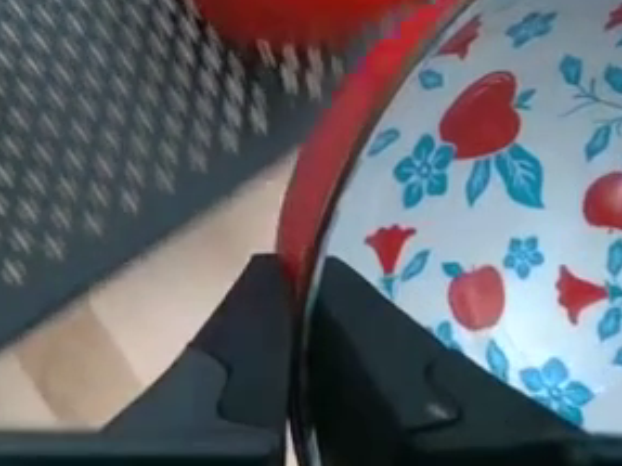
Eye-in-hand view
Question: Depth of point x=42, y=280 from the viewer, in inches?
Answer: 9.1 inches

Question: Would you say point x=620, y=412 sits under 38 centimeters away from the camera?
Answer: Yes

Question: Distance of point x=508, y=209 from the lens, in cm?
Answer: 16.0 centimeters

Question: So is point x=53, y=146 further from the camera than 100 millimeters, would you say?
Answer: Yes

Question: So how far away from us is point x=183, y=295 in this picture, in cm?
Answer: 40.6 centimeters

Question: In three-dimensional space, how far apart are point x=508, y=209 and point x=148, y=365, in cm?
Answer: 27.6 centimeters

